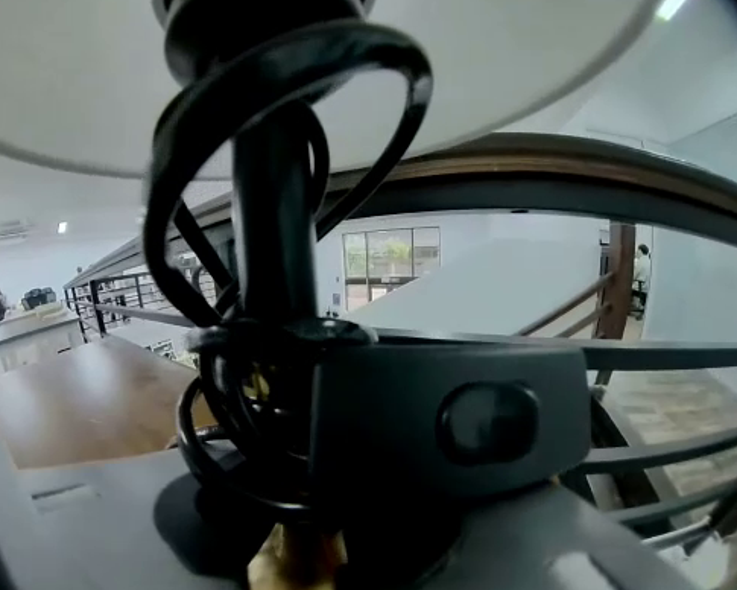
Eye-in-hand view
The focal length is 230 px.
Q1. Which is closer to the camera if you compare the point at (x=485, y=207) and the point at (x=537, y=333)?
A: the point at (x=537, y=333)
B: the point at (x=485, y=207)
A1. B

Q2. What's the depth to the point at (x=529, y=318)?
A: 0.76 metres
B: 1.47 metres
A2. B

Q3. Tell me the distance from the viewpoint to the point at (x=534, y=318).
A: 1.02 metres
B: 1.46 metres
C: 0.71 metres
A3. B

Q4. What distance is the point at (x=509, y=142) from the camera at?
A: 0.71 metres
B: 0.30 metres
C: 0.19 metres
D: 0.46 metres
A4. C

Q5. how far is the point at (x=485, y=207) from the point at (x=537, y=333) in real life
A: 0.87 metres
B: 1.66 metres
A5. B

